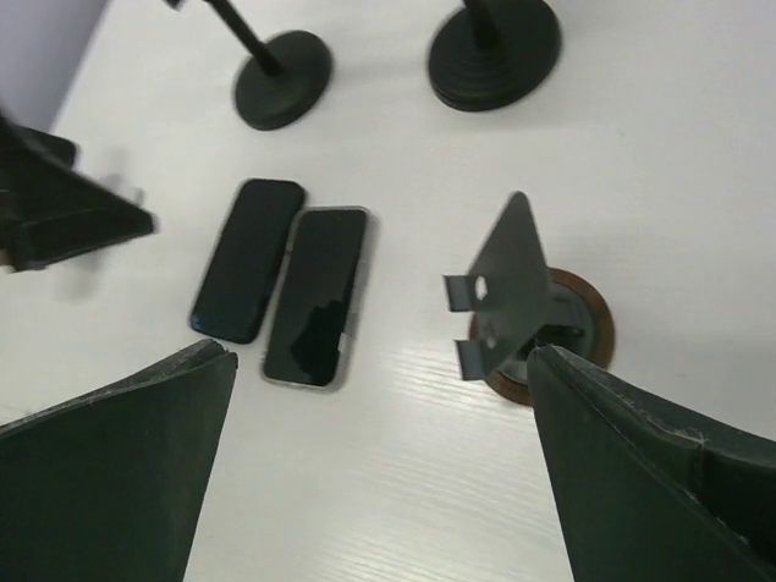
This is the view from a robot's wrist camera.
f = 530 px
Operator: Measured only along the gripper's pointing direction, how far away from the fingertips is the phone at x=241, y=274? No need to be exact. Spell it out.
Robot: Two hundred twenty-three millimetres.
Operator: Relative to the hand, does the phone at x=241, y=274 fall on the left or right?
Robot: Left.
